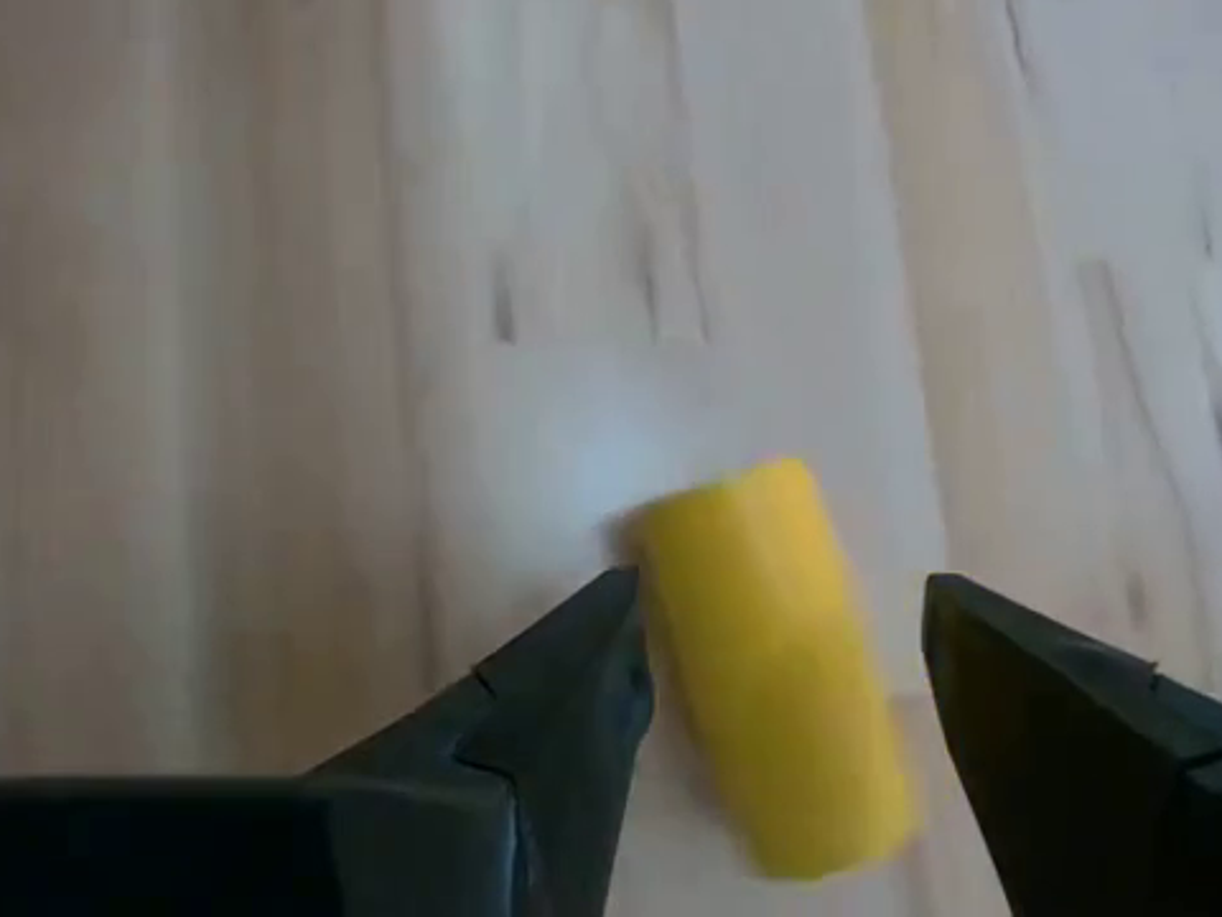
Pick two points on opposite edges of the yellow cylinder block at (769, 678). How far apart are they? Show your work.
Physical size ≈ 3.3 cm
Edge pixels: (682, 708), (868, 646)
Size in pixels = √((868 - 682)² + (708 - 646)²) = 196 px
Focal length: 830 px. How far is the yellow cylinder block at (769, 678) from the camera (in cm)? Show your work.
Depth = focal length × physical size / size in pixels = 830 × 3.3 / 196 = 14.0 cm
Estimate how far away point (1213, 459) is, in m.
0.190
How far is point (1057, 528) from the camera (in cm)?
17.4
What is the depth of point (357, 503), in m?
0.134
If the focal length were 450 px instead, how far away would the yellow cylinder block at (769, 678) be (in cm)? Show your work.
Depth = focal length × physical size / size in pixels = 450 × 3.3 / 196 = 7.6 cm
